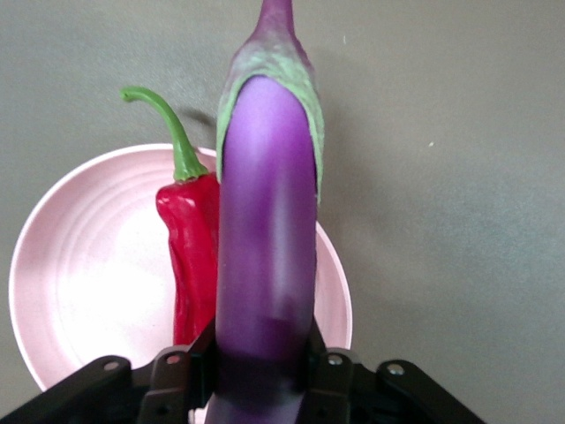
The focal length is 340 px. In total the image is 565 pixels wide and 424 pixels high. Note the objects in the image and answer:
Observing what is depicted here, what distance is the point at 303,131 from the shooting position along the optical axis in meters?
0.109

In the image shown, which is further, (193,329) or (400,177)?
(400,177)

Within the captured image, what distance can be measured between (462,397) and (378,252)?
113mm

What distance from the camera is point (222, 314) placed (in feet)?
0.397

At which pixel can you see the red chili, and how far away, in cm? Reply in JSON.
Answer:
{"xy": [190, 256], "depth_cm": 16.5}

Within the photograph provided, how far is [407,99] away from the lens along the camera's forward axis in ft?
0.620

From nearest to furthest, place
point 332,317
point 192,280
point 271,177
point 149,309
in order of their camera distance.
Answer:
point 271,177 < point 192,280 < point 332,317 < point 149,309

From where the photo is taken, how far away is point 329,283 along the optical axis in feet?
0.613

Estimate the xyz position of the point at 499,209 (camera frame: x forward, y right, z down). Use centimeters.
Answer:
(19.6, 12.4, -0.3)

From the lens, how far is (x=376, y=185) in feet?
0.651

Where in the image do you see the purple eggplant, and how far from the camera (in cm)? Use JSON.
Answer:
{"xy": [265, 248], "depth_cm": 11.0}

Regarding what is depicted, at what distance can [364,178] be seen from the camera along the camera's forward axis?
0.198 metres

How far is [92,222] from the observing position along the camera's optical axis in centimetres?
20.2

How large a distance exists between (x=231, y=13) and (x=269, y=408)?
193mm

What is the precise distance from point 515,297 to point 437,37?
0.158 metres

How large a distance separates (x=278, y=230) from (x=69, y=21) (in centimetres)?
18.7

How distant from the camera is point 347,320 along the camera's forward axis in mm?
185

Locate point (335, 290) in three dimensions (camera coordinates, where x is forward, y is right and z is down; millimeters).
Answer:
(186, 27, 40)

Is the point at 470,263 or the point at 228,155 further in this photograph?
the point at 470,263

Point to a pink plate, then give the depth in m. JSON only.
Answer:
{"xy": [79, 275], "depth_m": 0.211}
